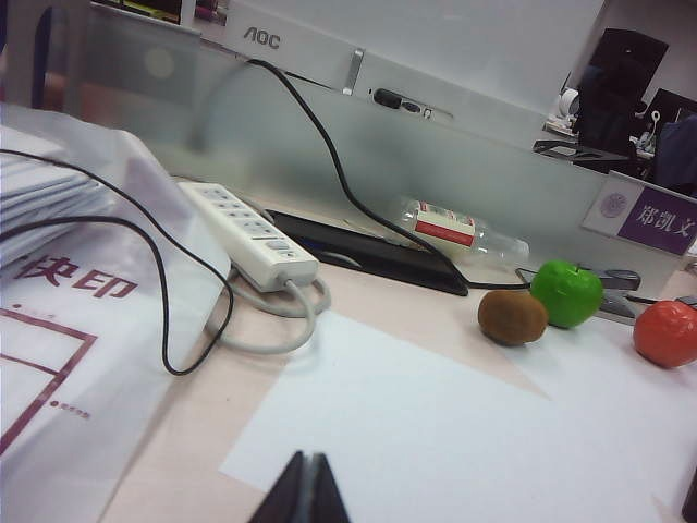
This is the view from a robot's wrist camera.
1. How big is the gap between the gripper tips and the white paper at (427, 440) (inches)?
11.3 in.
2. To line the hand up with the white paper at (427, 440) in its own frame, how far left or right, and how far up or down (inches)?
Right by 2.3 in; down by 8.2 in.
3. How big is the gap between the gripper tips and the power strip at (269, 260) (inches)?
13.7 in.
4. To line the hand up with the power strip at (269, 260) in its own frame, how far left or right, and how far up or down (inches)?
Left by 2.8 in; down by 5.1 in.
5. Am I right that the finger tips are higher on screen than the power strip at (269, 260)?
No.
